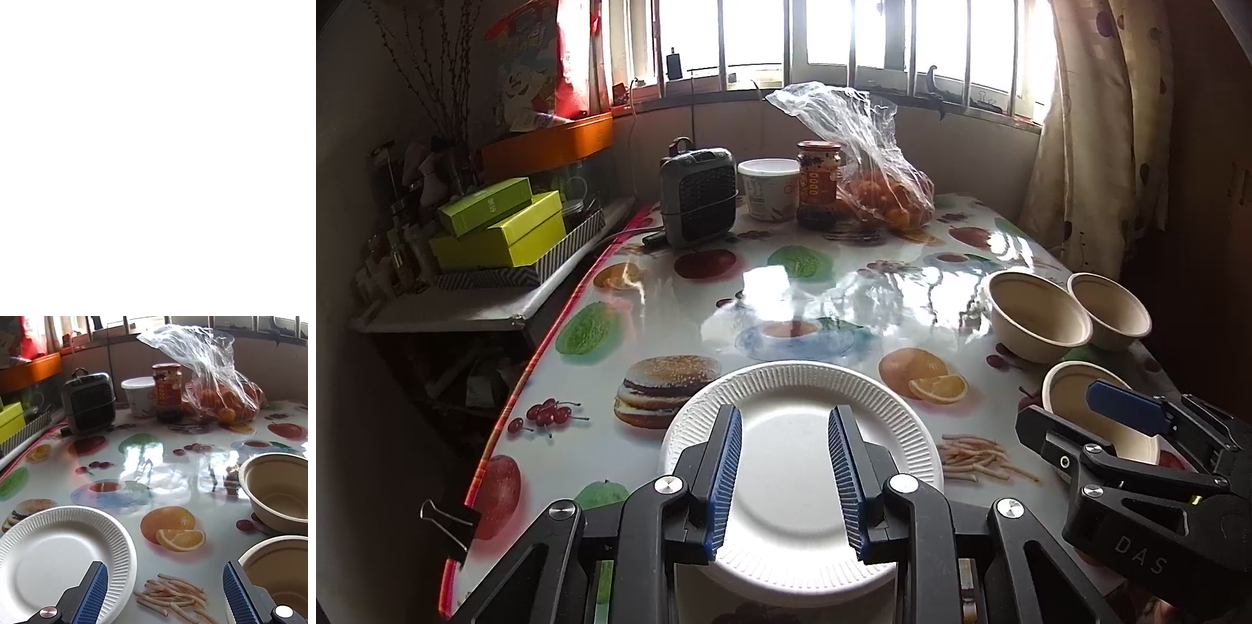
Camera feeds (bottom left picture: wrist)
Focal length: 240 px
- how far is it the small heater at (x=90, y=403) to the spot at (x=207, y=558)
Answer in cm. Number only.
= 41.2
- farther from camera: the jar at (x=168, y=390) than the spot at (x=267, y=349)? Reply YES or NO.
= NO
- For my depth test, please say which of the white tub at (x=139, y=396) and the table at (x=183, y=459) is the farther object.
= white tub
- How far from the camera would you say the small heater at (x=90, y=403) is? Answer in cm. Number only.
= 49.8
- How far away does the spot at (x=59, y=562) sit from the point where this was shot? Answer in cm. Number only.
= 23.3
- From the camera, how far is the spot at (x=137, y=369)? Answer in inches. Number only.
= 29.9
